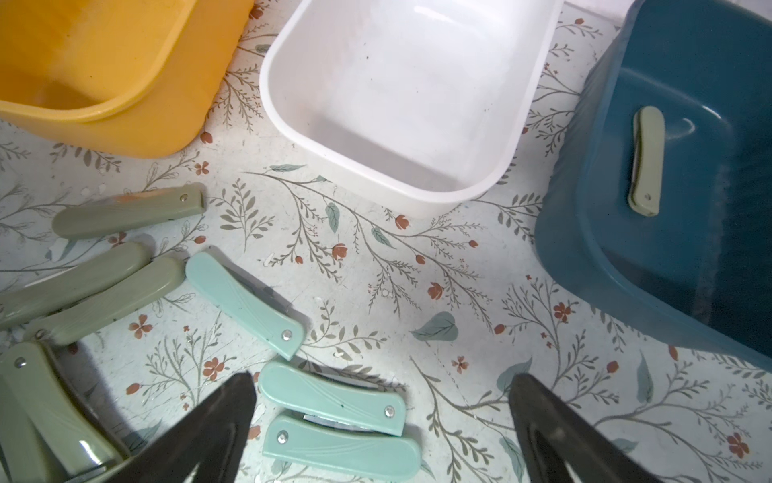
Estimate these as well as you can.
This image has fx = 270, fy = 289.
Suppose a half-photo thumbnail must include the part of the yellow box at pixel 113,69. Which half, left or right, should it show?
left
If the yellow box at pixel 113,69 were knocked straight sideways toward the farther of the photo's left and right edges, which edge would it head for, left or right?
right
